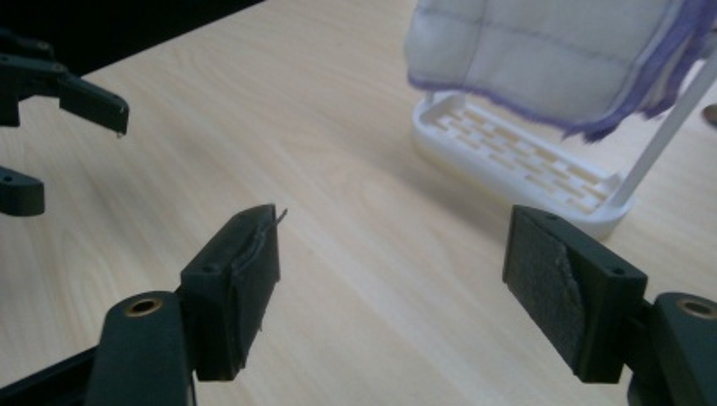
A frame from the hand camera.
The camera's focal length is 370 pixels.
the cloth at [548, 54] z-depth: 7.1 inches
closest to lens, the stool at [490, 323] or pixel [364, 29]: not visible
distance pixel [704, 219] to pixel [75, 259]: 17.2 inches
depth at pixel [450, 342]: 8.1 inches
